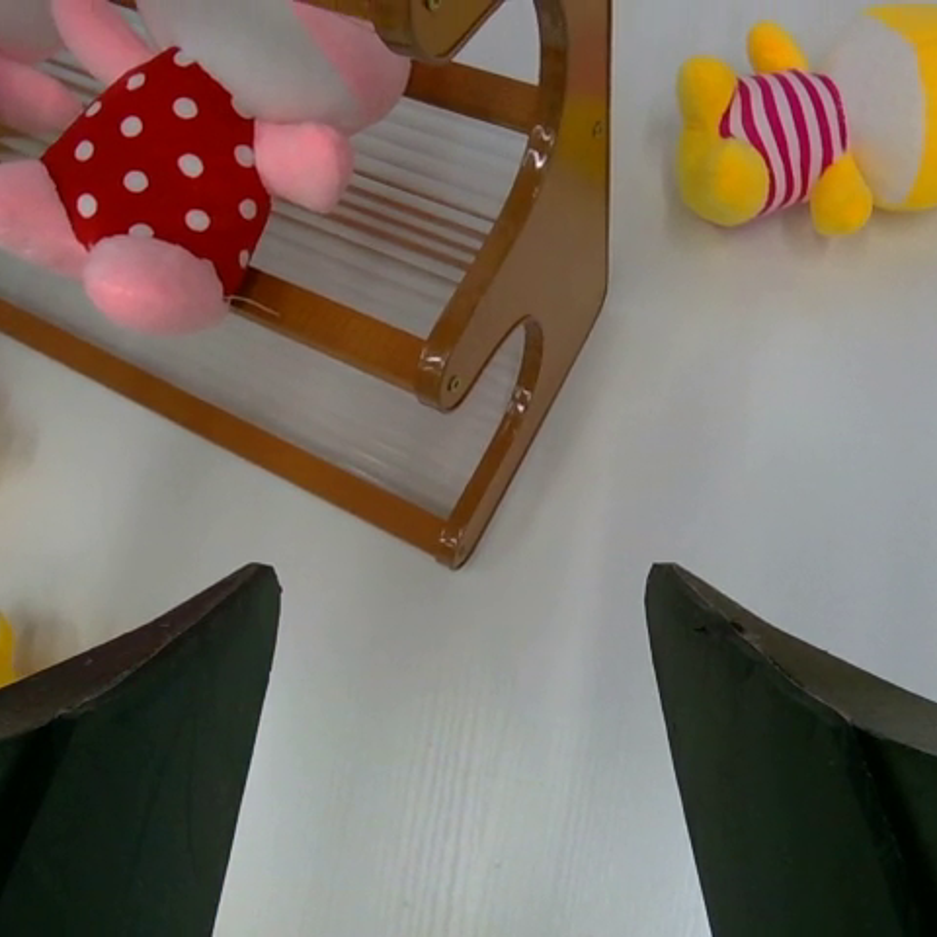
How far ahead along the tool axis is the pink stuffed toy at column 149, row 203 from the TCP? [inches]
About 6.4 inches along the axis.

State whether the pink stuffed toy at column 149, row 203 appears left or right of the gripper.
I'm going with left.

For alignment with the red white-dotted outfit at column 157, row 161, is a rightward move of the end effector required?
No.

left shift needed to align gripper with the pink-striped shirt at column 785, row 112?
No.

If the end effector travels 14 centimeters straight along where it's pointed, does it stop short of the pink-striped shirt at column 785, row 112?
Yes.

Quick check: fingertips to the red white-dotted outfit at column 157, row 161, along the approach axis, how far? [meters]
Still 0.173 meters.

